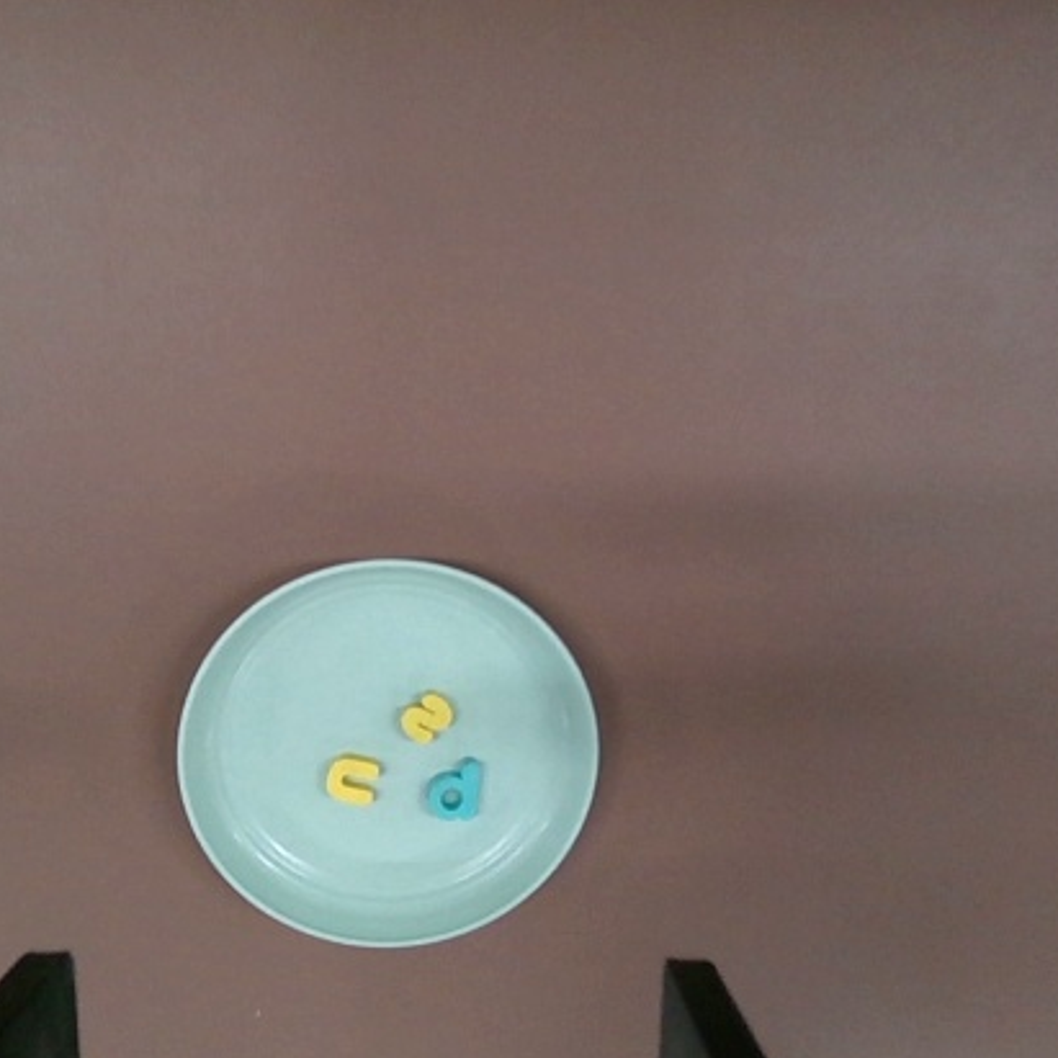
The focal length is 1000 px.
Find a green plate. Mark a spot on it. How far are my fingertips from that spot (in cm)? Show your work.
Where the fingertips would meet: pixel (378, 981), depth ~ 16.4 cm
Green plate: pixel (310, 680), depth ~ 48.1 cm
Forward = object depth - fingertip depth = 48.1 - 16.4 = 31.7 cm
Right of the fingertips ~ -5.4 cm
Down from the fingertips ~ -3.0 cm
Total distance = sqrt(forward**2 + right**2 + down**2) = sqrt(31.7**2 + (-5.4)**2 + (-3.0)**2) = 32.3 cm
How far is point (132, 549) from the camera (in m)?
0.47
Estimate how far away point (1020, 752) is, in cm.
51.6
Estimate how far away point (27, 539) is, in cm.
46.3
